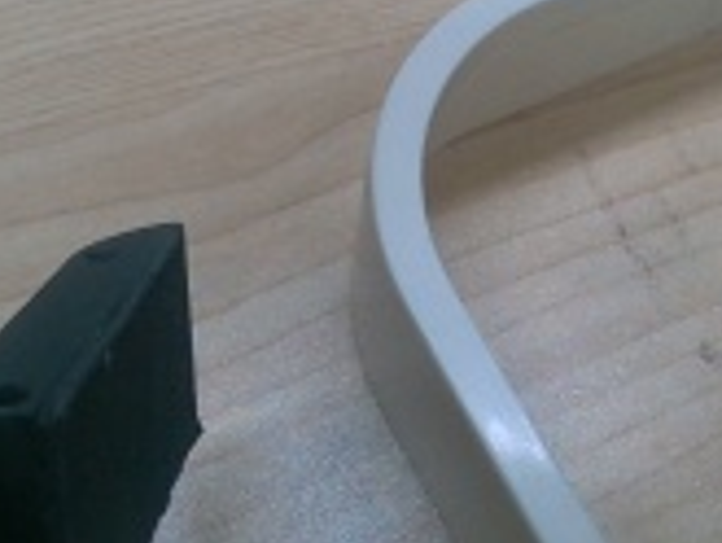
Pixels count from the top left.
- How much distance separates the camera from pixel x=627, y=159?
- 6.1 in
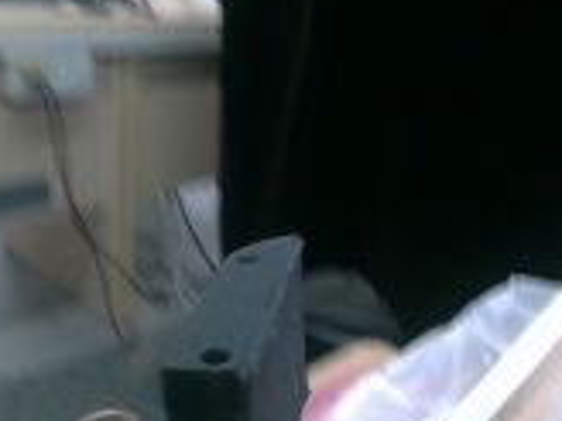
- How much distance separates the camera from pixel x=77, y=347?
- 66.2 in
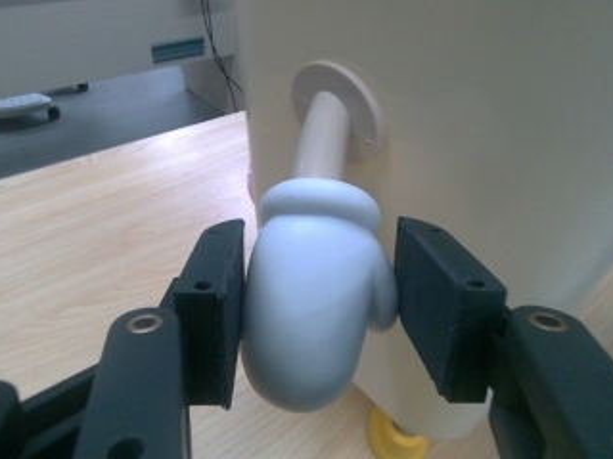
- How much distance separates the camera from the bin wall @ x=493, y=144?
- 5.0 in
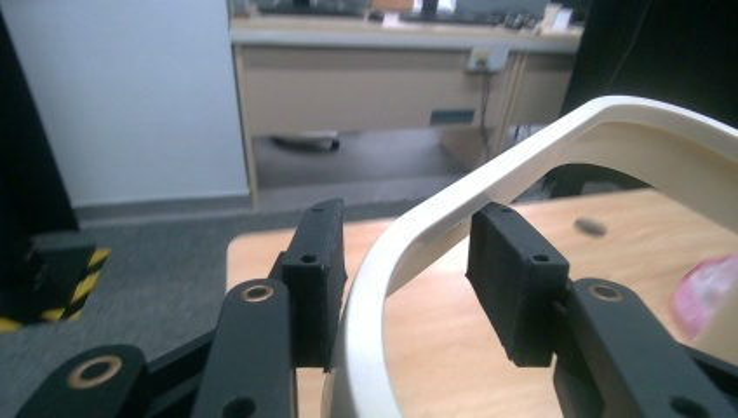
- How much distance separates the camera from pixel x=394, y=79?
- 58.1 in
